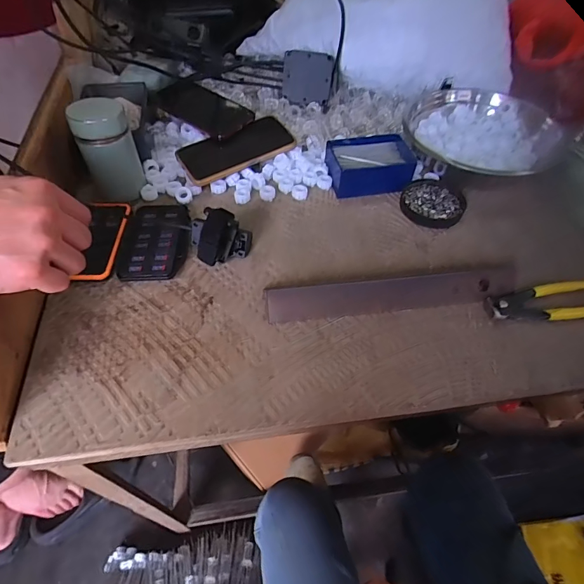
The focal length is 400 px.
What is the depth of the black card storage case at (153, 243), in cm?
49.5
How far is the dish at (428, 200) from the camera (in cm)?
55.5
